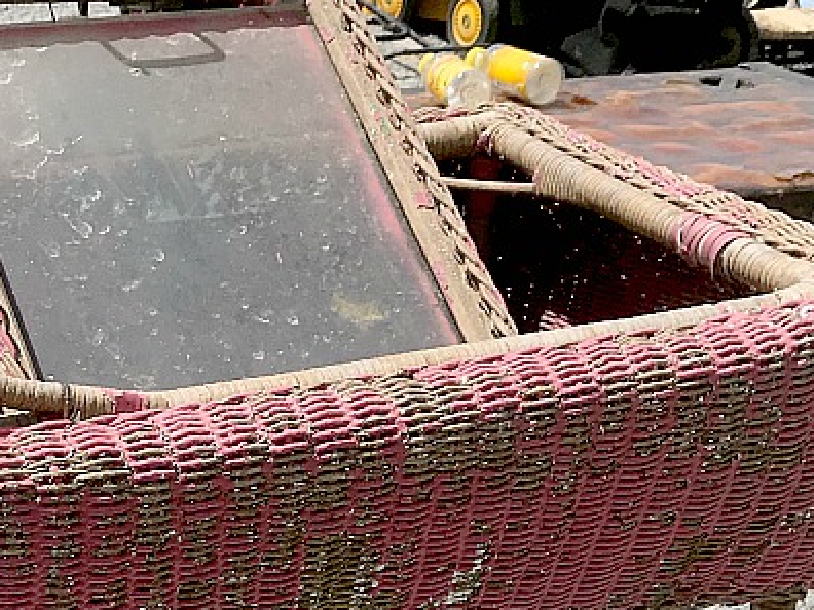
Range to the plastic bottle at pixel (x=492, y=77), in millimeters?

3250

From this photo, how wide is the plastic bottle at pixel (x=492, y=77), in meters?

0.072

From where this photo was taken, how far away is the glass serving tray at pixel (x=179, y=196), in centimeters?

181.0

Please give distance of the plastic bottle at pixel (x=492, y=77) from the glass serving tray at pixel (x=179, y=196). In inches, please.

60.6

